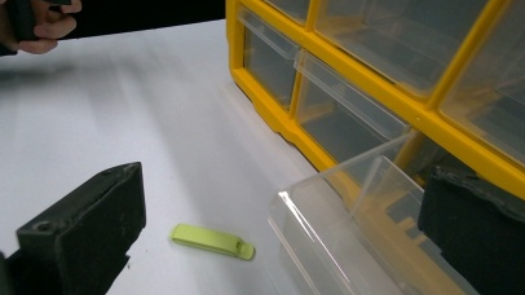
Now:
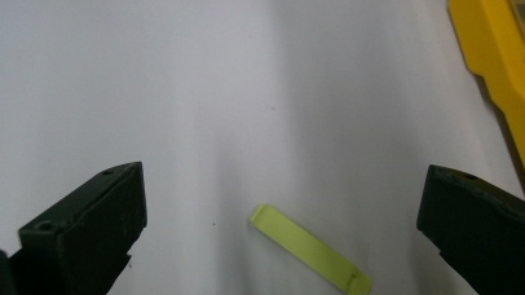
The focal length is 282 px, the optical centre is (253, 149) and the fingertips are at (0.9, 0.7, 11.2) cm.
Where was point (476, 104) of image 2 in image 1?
[284, 146]
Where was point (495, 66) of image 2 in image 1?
[280, 125]
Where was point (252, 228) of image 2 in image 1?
[172, 242]
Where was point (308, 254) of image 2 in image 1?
[209, 239]
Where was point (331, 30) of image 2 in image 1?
[195, 131]
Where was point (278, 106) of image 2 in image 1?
[174, 175]
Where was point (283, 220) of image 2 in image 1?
[189, 227]
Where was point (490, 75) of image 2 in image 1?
[281, 130]
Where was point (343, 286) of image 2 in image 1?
[234, 249]
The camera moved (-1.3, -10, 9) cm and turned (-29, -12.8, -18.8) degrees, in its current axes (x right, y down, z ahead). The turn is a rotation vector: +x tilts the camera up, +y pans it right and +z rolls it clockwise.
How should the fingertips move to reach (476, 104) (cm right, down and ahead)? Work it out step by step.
In image 1: (284, 146)
Lens distortion: small
With the camera's turn undone = (284, 146) rotated by (29, 12.8, 18.8) degrees = (386, 12)
Disparity in y = 12 − 104 = -92 px
Pixels from centre = 12 − 149 = -137 px
Depth = (focal length × move down − pixels from centre × move ahead) ÷ disparity = (282 × (-10) − (-137) × 9) ÷ (-92) = (-2820 − (-1233)) ÷ (-92) = -1587 ÷ (-92) = 17.2 cm
Right of the camera ≈ 13.8 cm
Down from the camera ≈ -2.8 cm
Offset = (right, down, depth) − fingertips = (13.8, -2.8, 17.2) − (0.9, 0.7, 11.2) = (12.9, -3.5, 6.0) cm
Between the fingers? no
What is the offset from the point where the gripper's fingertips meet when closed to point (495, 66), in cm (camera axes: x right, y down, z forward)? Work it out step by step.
In image 1: (280, 125)
Lens distortion: small
With the camera's turn undone = (280, 125) rotated by (29, 12.8, 18.8) degrees = (394, -18)
Disparity in x = 394 − 495 = -101 px
Pixels from centre = 394 − 253 = 141 px
Depth = (focal length × move right − pixels from centre × move ahead) ÷ disparity = (282 × (-1.3) − 141 × 9) ÷ (-101) = (-366.6 − 1269) ÷ (-101) = -1635.6 ÷ (-101) = 16.2 cm
Right of the camera ≈ 14.1 cm
Down from the camera ≈ -4.8 cm
Offset = (right, down, depth) − fingertips = (14.1, -4.8, 16.2) − (0.9, 0.7, 11.2) = (13.2, -5.5, 5.0) cm
Between the fingers? no
